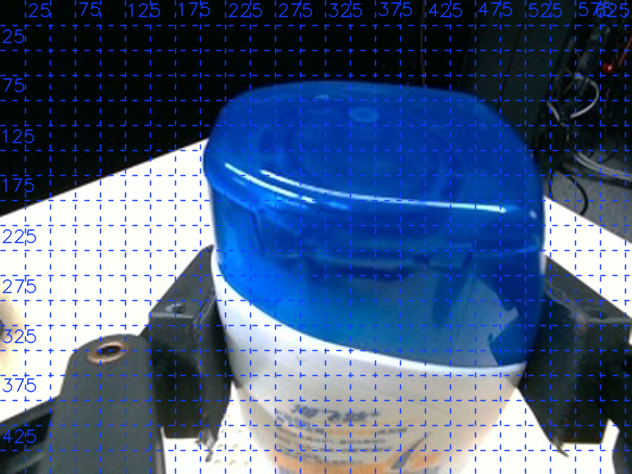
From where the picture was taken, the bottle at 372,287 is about 2.3 inches away.
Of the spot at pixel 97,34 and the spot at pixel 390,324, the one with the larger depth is the spot at pixel 97,34.
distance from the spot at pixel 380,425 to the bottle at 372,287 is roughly 1.1 inches
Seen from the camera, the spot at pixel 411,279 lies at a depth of 2.3 inches.
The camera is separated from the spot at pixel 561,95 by 53.7 inches.
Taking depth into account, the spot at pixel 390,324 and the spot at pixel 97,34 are 32.2 inches apart.
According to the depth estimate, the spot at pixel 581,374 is 2.7 inches from the camera.
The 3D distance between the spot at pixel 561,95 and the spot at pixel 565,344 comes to 61.9 inches.
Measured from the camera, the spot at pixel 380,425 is 2.8 inches away.
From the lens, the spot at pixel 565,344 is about 2.8 inches away.
